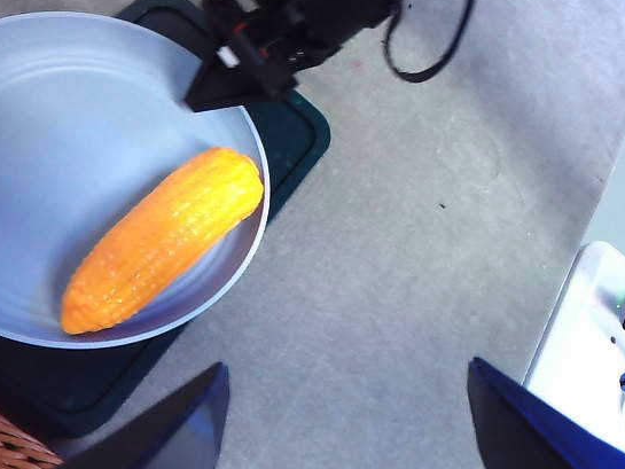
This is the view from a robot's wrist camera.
is the corn at pixel (212, 192) on the right or left of the robot hand in this shot?
left
Which direction, right or left, gets the corn at pixel (212, 192) over to the plate at pixel (85, 122)?
left
Approaching the plate at pixel (85, 122): gripper down or up in the image?
up
fingertips past the corn at pixel (212, 192) after moving the gripper 300 millimeters forward? (Y/N)
Y
